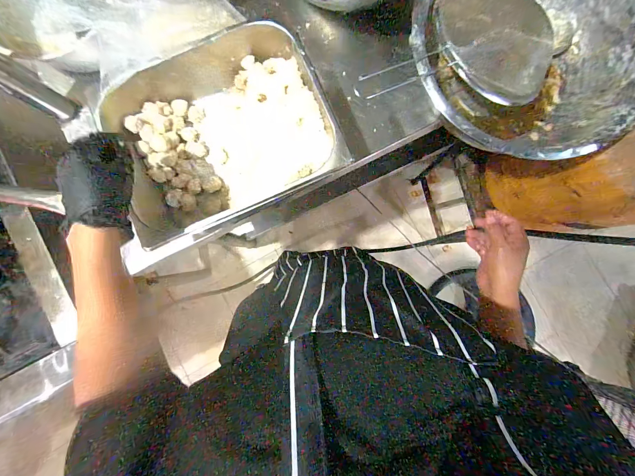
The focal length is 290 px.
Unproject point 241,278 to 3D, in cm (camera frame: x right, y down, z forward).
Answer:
(-34.6, 18.5, 131.5)

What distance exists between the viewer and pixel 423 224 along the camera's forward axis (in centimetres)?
123.4

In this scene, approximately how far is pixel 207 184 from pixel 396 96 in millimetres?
371

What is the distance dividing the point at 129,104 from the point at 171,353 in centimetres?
112.1

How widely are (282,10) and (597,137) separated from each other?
0.538 m

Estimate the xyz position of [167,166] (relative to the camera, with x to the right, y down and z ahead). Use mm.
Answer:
(-253, -122, 491)

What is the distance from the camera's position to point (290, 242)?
1.326 meters

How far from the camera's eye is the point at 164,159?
483 mm

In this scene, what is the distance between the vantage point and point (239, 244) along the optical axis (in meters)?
1.171

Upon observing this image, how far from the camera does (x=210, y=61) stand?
0.464 meters

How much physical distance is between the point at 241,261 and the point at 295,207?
347 millimetres

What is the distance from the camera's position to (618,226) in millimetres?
526

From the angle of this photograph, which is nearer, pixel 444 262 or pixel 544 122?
pixel 544 122

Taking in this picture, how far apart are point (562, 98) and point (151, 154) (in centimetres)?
69.9

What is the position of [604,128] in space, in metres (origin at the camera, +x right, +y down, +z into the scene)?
(0.395, -0.151, 0.399)

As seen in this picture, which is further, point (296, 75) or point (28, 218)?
point (28, 218)

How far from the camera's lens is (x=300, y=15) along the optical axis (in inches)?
20.41

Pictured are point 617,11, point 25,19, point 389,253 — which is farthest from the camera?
point 389,253

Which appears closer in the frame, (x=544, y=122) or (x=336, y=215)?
(x=544, y=122)

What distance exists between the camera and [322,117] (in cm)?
43.7

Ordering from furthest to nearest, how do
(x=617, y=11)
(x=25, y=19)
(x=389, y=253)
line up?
1. (x=389, y=253)
2. (x=25, y=19)
3. (x=617, y=11)

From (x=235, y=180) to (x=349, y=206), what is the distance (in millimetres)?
836

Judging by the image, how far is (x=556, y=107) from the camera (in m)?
0.501
